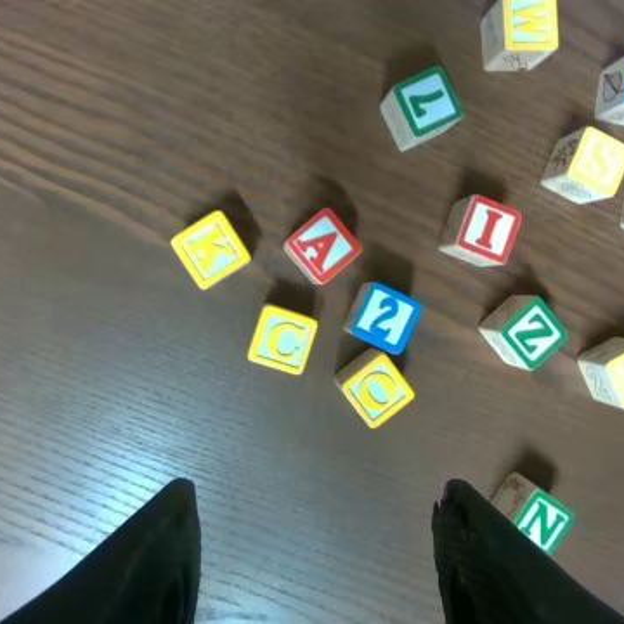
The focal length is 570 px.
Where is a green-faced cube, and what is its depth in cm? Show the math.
Pixel: (422, 111)
Opposite edges: (387, 124), (454, 92)
Size in pixels = √((454 - 387)² + (124 - 92)²) = 74 px
Real size ≈ 3.9 cm
Distance = focal length × real size / size in pixels = 570 × 3.9 / 74 = 30.0 cm
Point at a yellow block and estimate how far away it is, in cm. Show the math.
Pixel: (210, 250)
Opposite edges: (194, 223), (226, 274)
Size in pixels = √((226 - 194)² + (274 - 223)²) = 60 px
Real size ≈ 3.0 cm
Distance = focal length × real size / size in pixels = 570 × 3.0 / 60 = 28.5 cm
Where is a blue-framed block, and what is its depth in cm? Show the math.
Pixel: (375, 337)
Opposite edges: (360, 307), (414, 332)
Size in pixels = √((414 - 360)² + (332 - 307)²) = 60 px
Real size ≈ 3.1 cm
Distance = focal length × real size / size in pixels = 570 × 3.1 / 60 = 29.4 cm
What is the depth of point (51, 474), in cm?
30.9
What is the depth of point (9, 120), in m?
0.299
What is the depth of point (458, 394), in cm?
33.3
